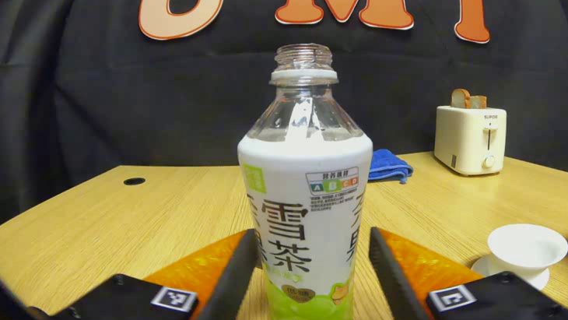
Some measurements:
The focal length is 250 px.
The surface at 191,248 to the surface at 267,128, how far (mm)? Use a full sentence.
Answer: As the crow flies, the surface at 191,248 to the surface at 267,128 is 284 millimetres.
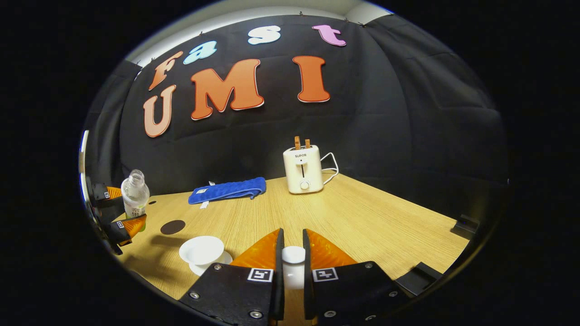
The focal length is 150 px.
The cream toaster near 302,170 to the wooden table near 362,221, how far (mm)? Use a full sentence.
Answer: As the crow flies, the cream toaster near 302,170 to the wooden table near 362,221 is 271 millimetres.
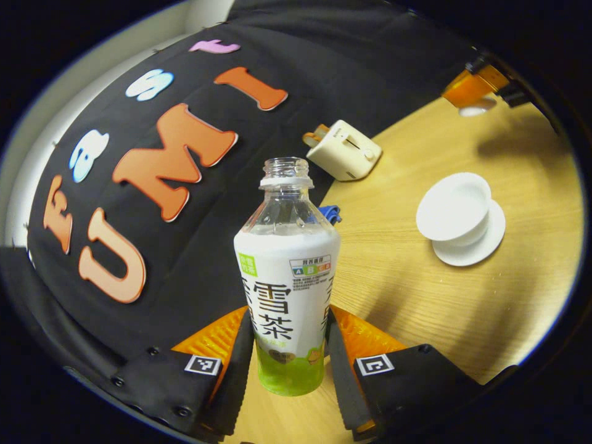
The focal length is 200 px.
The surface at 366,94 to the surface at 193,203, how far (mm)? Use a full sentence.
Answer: As the crow flies, the surface at 366,94 to the surface at 193,203 is 784 millimetres.
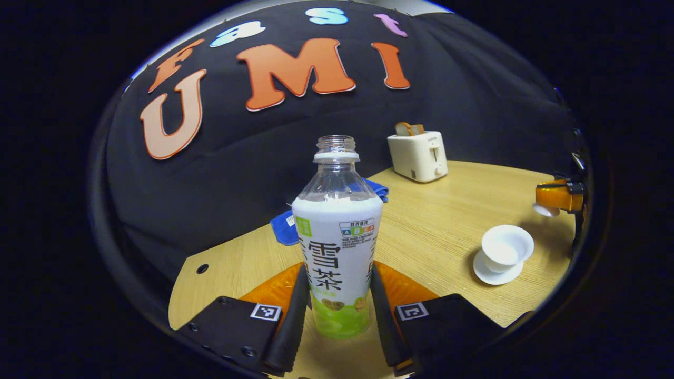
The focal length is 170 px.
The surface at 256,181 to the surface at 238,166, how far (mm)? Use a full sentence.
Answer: As the crow flies, the surface at 256,181 to the surface at 238,166 is 42 millimetres.
